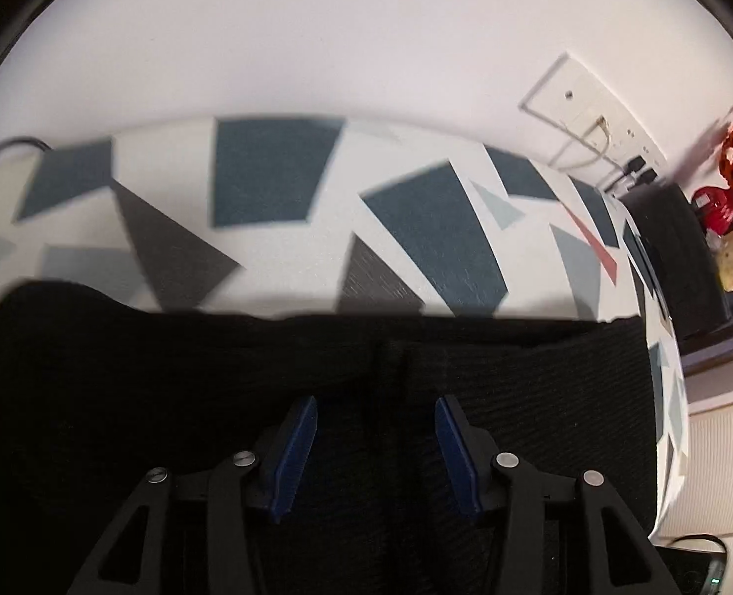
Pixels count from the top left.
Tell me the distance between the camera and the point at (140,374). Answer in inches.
4.0
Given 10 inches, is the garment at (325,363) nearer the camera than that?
yes
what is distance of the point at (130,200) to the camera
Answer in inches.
6.1
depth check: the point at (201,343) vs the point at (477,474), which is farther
point at (201,343)
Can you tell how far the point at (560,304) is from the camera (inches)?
9.3
